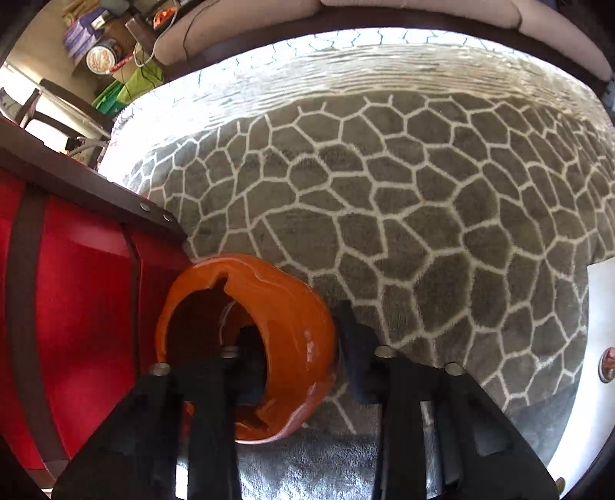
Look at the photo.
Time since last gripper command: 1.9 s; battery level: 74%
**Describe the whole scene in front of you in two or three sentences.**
Your black gripper is at a glossy orange, rounded hollow object, above a grey surface with a pale stone-like pattern. A red item with dark bands is on the left, and a white object is partly visible at the right edge. A brownish sofa runs along the top, with some clutter in the upper left.

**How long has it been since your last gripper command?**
1.9 seconds

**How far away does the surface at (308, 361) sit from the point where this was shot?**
Maybe 7.6 centimetres.

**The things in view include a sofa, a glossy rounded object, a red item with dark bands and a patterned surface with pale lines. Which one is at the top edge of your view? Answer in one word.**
Sofa

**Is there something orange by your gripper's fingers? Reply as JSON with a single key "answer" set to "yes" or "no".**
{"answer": "yes"}

